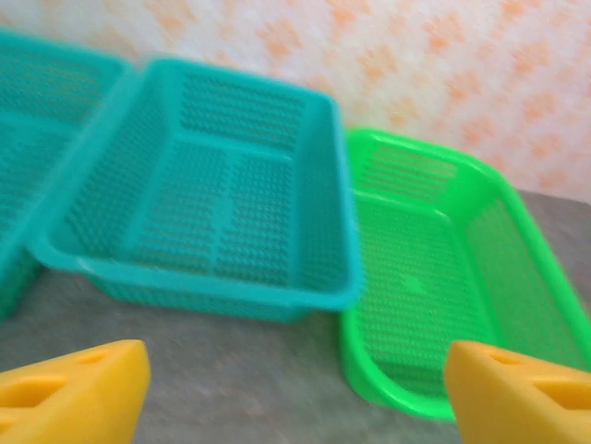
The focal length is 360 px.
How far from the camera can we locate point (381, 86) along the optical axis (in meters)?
0.54

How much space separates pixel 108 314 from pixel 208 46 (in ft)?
1.18

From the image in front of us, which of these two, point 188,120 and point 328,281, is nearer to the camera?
point 328,281

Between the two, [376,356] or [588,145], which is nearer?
[376,356]

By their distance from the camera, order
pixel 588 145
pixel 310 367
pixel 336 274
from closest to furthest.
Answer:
1. pixel 336 274
2. pixel 310 367
3. pixel 588 145

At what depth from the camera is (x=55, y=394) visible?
2.55 inches

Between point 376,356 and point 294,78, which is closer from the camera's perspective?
point 376,356

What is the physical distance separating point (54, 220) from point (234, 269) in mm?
184

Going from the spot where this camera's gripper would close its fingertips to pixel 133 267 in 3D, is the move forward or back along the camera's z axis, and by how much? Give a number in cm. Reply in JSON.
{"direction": "forward", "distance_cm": 16.9}

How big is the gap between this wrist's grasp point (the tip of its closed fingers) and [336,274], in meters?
0.24

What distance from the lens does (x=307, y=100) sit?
0.52 metres

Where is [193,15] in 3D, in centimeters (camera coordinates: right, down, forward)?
(-12.3, -26.2, 45.6)

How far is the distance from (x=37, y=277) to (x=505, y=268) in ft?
1.73

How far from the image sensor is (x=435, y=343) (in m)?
0.41

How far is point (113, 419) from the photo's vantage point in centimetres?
7.8

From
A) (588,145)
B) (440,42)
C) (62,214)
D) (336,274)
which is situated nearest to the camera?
(62,214)

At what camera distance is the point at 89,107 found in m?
0.47

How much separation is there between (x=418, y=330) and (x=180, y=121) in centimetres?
42.5

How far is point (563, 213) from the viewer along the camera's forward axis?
69.5 centimetres

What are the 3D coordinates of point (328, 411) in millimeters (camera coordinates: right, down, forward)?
(35, 175, 336)

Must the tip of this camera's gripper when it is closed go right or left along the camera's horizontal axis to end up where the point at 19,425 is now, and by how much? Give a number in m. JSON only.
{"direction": "left", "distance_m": 0.044}

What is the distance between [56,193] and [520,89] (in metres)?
0.63

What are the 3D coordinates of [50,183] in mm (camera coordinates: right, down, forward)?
(-193, -32, 289)

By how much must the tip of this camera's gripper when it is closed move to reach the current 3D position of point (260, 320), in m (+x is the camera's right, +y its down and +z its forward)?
(-0.033, 0.067, 0.285)

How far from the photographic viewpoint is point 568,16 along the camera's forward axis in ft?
1.58

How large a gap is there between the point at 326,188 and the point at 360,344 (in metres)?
0.20

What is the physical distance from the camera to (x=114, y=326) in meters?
0.34
